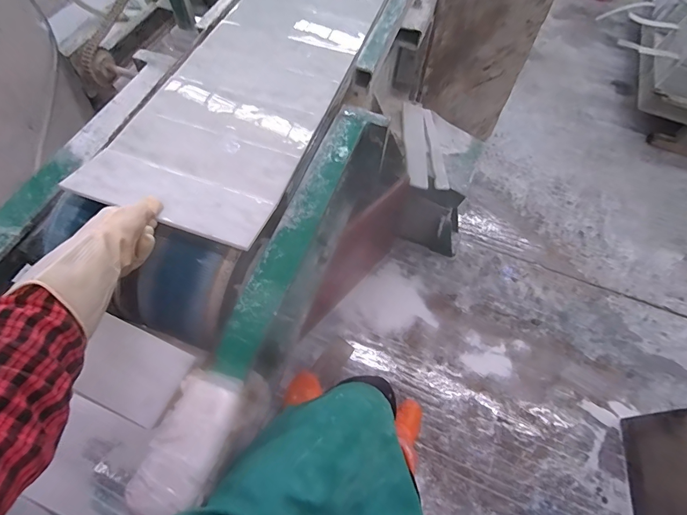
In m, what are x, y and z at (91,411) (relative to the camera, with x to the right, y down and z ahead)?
(-0.707, 0.432, 1.017)

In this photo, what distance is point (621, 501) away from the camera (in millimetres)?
1043

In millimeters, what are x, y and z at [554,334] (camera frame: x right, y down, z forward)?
(720, 263, 1279)

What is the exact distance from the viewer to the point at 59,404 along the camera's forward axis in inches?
11.93

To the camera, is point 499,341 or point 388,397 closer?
point 388,397

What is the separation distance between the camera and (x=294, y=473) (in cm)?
46.2

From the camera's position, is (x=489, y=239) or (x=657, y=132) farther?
(x=657, y=132)

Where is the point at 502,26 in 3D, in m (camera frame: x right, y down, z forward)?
(0.512, -0.745, 1.219)

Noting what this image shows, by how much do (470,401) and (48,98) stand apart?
179.4 cm

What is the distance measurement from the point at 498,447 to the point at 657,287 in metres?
0.87

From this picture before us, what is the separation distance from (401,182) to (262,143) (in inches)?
20.29

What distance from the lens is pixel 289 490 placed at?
443 millimetres

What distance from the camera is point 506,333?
127.5cm

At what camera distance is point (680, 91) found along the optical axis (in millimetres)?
1515

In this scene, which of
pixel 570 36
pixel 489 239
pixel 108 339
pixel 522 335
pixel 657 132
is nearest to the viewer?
pixel 108 339

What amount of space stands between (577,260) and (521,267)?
22.2 centimetres

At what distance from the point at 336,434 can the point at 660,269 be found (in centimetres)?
150.9

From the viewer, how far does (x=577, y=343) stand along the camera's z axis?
1268 millimetres

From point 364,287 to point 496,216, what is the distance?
631 millimetres

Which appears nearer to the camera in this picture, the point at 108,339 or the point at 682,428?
the point at 108,339

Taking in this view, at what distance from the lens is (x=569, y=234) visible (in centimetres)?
147.2

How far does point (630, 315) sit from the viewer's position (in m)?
1.32

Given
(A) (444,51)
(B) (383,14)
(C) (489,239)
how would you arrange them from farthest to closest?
(C) (489,239), (A) (444,51), (B) (383,14)
